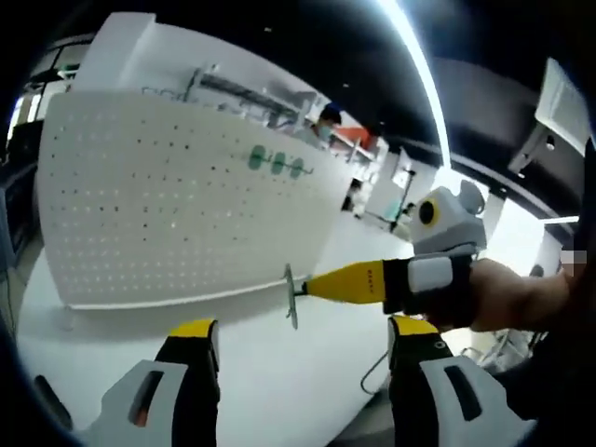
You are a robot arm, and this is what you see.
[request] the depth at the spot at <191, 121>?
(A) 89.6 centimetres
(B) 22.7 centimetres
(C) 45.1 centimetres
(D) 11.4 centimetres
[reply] B
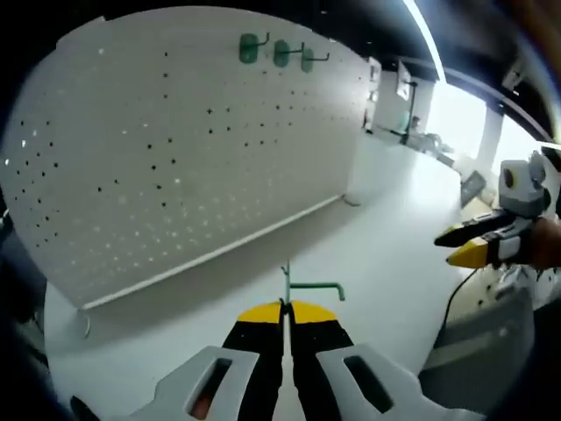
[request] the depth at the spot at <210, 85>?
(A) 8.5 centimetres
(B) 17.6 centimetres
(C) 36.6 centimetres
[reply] B
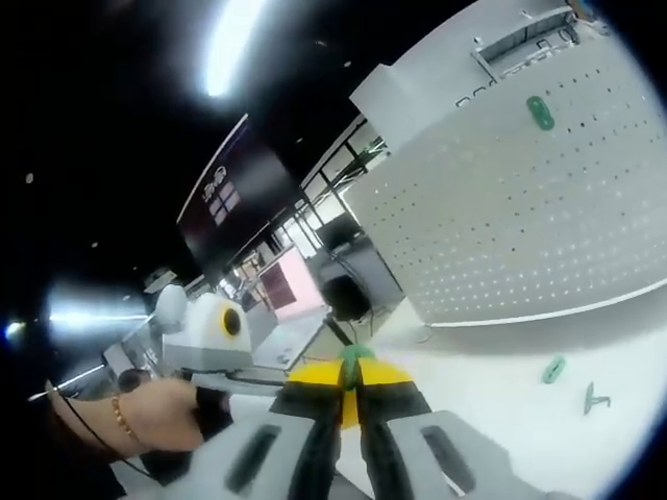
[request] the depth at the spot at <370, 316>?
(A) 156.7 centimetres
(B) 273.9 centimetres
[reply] B
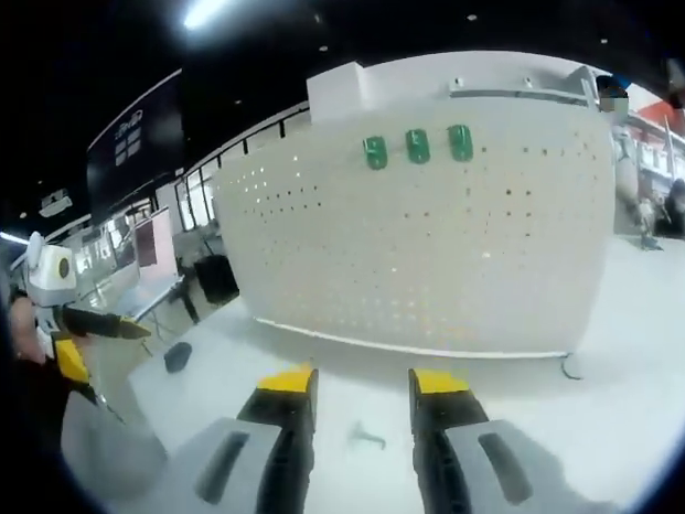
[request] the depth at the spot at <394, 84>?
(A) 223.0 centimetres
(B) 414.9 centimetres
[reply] A
